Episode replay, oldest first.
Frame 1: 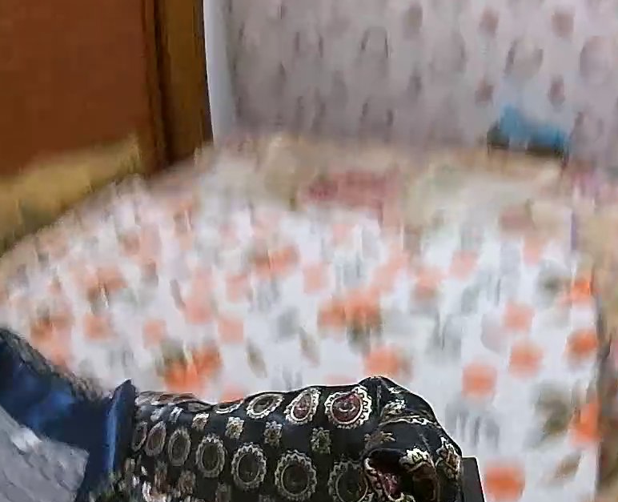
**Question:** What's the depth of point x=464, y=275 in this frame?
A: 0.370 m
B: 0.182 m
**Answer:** A

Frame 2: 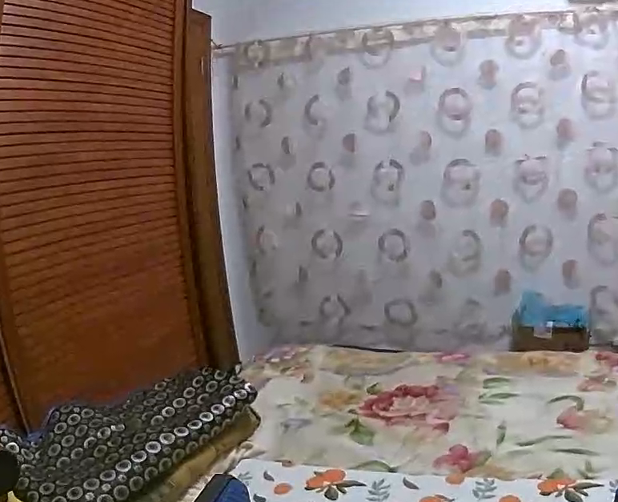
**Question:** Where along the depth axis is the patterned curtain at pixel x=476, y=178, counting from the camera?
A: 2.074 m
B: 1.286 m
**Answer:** A

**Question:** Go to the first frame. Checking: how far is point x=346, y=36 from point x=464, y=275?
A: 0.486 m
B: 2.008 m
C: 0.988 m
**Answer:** B

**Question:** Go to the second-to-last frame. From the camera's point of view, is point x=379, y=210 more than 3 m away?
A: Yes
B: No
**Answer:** B

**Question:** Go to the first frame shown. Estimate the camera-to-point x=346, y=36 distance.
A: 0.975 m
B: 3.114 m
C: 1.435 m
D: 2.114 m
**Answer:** D

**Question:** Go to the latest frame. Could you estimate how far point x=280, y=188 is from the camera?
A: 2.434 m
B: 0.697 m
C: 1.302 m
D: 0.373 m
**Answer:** A

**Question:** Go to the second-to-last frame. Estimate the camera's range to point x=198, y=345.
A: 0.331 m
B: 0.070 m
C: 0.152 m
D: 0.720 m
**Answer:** A

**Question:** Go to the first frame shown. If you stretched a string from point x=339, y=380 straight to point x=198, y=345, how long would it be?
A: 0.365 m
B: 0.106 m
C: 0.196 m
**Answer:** B

